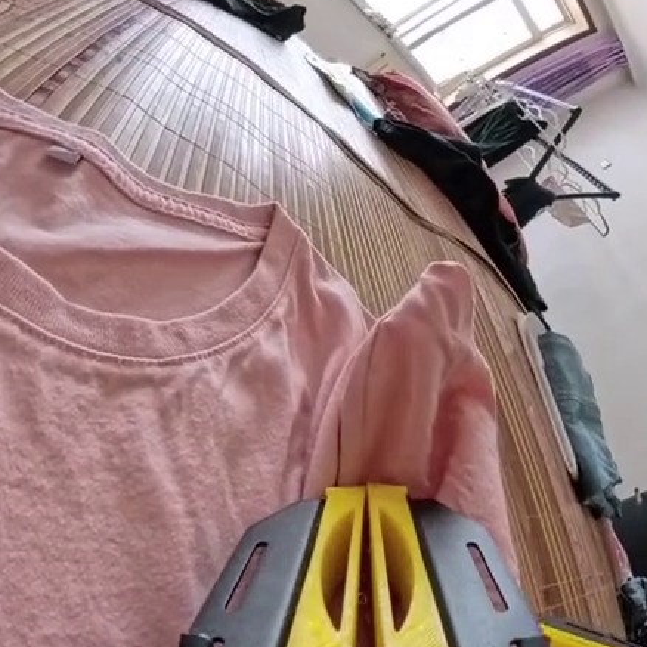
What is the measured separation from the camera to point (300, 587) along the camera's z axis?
76 millimetres

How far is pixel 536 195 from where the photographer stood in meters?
2.58

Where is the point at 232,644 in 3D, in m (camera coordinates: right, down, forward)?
(-0.019, 0.057, 0.060)

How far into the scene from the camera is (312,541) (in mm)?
90

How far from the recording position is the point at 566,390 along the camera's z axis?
0.63 m

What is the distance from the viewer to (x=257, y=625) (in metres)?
0.06

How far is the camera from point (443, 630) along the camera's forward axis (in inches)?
2.42

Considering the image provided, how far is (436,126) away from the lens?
1.17m

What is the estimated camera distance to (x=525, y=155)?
2733mm

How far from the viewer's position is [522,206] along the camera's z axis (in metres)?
2.63
